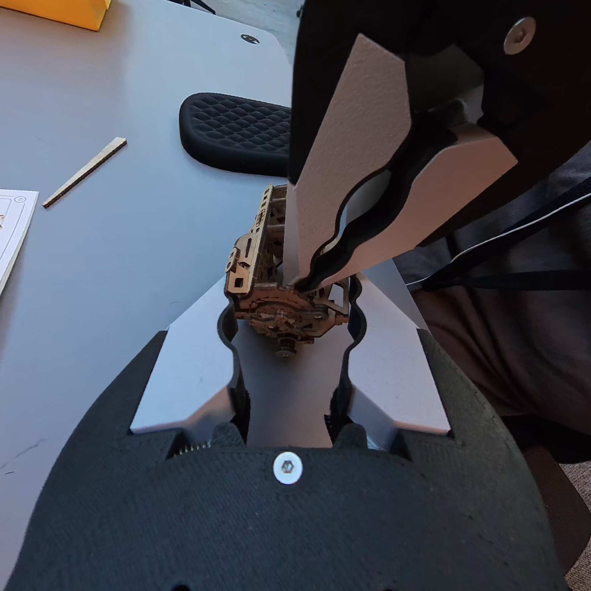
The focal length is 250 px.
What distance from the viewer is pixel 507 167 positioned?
3.14 inches

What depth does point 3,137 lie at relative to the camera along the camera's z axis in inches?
8.04

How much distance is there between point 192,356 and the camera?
8.0cm

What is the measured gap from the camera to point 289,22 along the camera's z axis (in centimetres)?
312.4

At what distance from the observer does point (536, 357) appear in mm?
217

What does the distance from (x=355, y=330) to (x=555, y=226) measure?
0.216 m

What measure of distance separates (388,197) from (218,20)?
63.8 centimetres

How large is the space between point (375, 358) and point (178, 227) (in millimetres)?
194

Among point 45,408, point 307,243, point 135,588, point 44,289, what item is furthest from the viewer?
point 44,289

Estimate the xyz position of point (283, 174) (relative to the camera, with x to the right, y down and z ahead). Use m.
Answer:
(-0.013, -0.136, 0.280)

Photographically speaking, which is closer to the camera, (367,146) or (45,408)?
(367,146)

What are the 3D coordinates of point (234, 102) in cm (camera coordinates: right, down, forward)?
(-7.3, -23.1, 29.8)

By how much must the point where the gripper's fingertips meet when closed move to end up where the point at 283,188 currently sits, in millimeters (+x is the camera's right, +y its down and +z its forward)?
(-7, -53, 4)

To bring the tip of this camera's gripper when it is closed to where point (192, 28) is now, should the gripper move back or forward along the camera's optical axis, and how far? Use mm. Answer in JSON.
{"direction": "forward", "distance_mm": 269}

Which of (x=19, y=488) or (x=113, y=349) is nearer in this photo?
(x=19, y=488)

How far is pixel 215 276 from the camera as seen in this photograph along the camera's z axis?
0.194 meters

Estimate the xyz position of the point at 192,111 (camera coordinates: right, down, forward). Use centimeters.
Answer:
(-11.1, -19.8, 26.7)

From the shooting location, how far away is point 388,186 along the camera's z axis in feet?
0.328

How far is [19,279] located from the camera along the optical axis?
6.08 inches

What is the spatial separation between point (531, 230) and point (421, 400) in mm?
217

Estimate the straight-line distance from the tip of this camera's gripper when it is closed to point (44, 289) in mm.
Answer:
157

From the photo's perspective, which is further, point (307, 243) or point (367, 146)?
point (307, 243)

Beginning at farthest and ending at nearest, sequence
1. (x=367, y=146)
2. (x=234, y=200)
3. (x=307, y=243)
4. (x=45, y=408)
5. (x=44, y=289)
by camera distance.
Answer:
1. (x=234, y=200)
2. (x=44, y=289)
3. (x=45, y=408)
4. (x=307, y=243)
5. (x=367, y=146)

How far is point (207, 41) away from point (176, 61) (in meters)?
0.113

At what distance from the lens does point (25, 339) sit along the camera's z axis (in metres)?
0.140

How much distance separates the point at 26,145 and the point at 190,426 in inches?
11.49

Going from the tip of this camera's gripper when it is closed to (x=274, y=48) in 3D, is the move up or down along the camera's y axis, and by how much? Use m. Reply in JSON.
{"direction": "up", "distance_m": 0.461}
